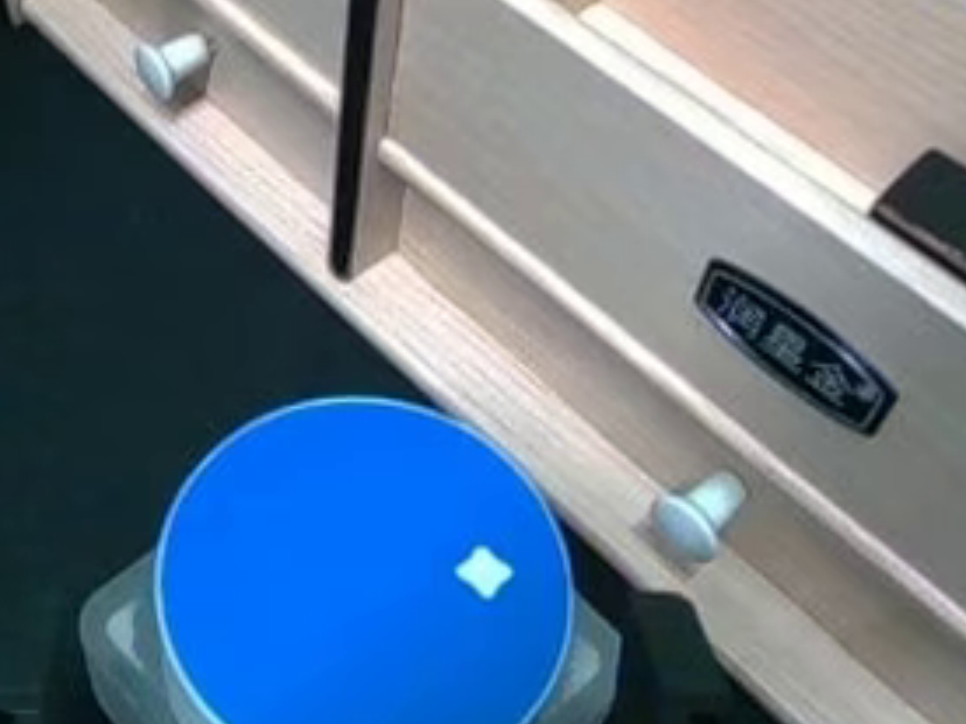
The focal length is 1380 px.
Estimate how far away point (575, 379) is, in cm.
24.0
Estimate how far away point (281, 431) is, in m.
0.190
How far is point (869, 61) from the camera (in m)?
0.221
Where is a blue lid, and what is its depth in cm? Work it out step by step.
Location: (365, 571)
Edges: (155, 592), (572, 592)
Size in the image = 572 - 155 = 417 px
Physical size: about 5.3 cm
Depth = focal length * physical size / size in the image = 1380 * 5.3 / 417 = 17.5 cm
